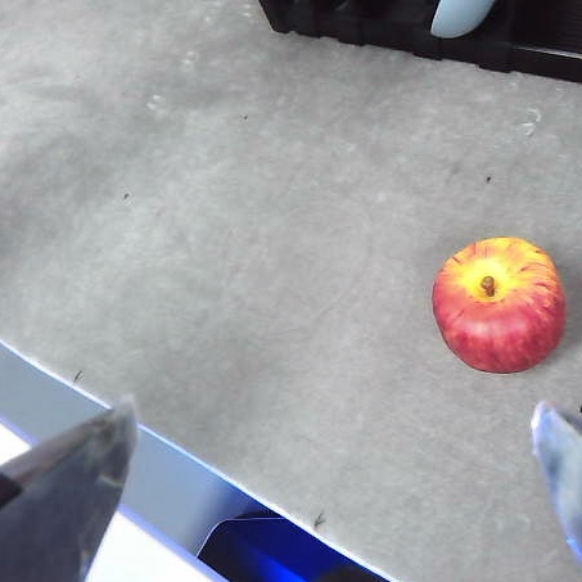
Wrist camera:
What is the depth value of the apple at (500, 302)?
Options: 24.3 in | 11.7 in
11.7 in
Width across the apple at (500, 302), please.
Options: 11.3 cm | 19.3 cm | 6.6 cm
6.6 cm
